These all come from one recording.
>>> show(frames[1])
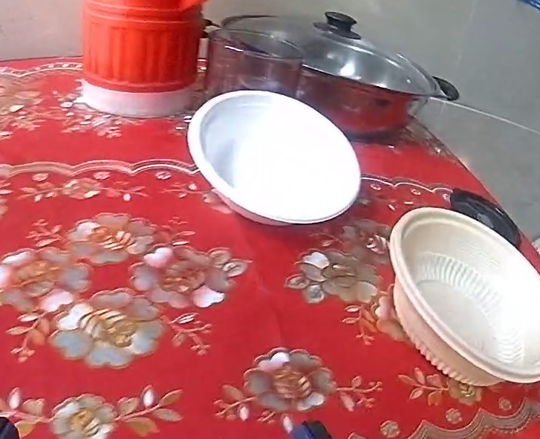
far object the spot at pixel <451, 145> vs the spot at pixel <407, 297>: the spot at pixel <451, 145>
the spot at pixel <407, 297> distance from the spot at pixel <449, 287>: 0.107 m
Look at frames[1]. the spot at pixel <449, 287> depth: 0.343 m
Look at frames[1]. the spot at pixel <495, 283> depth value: 0.337 m
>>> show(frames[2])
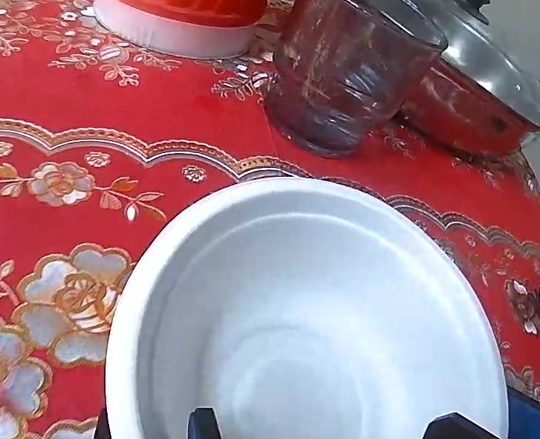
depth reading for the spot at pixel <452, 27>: 0.431 m
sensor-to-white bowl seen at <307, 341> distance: 0.161 m
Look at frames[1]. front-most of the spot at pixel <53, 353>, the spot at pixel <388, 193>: the spot at pixel <53, 353>
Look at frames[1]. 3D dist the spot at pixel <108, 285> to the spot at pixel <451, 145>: 0.814 m
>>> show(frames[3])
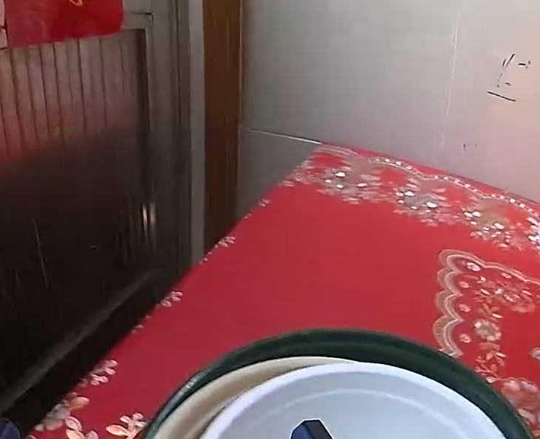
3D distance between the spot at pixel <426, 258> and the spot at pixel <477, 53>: 0.429 m
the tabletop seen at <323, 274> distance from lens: 0.412 m
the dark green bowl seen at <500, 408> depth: 0.178 m
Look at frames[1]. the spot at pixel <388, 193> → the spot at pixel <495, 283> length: 0.141 m
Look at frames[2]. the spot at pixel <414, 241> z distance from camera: 0.162 m
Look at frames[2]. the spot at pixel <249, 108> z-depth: 0.293 m
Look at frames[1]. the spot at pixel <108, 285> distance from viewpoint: 0.261 m
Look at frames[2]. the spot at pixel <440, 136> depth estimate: 0.356 m
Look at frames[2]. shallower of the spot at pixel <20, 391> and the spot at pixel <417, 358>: the spot at pixel <20, 391>
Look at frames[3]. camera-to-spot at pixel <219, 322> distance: 0.333 m
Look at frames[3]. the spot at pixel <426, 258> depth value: 0.466 m
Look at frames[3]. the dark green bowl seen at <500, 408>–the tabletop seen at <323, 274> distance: 0.244 m
